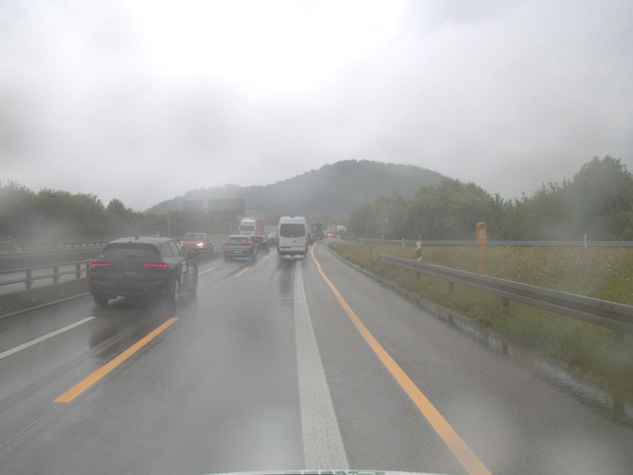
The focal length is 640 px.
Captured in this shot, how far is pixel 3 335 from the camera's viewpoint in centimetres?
1145

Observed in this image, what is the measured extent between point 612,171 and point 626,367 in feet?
167

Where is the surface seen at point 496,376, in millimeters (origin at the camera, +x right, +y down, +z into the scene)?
(2000, 1473, 7172)

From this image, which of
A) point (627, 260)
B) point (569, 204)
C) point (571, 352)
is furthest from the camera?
point (569, 204)

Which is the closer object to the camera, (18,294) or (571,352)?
(571,352)

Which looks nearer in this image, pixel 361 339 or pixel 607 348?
pixel 607 348

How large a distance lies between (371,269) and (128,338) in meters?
17.6

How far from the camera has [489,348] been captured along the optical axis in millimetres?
8852

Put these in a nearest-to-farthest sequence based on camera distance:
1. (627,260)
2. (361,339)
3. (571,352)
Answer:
(571,352), (361,339), (627,260)

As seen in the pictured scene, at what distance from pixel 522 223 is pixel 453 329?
182 feet

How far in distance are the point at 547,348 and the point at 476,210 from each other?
66539 mm

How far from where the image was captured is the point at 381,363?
25.2 ft

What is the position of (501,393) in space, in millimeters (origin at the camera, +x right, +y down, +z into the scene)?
(1829, 1465, 6359)

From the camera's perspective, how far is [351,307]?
13788 mm

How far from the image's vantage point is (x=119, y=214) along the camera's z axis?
41.1ft

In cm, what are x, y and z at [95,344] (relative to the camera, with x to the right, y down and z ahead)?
(-429, 198, 1233)

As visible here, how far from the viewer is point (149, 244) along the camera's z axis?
41.9 ft

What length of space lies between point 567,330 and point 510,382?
12.2ft

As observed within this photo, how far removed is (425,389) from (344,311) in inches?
254

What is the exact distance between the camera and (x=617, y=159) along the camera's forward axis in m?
55.3

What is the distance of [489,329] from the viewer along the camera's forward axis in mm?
11111

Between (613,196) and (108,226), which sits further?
(613,196)

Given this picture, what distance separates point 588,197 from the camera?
53.8m
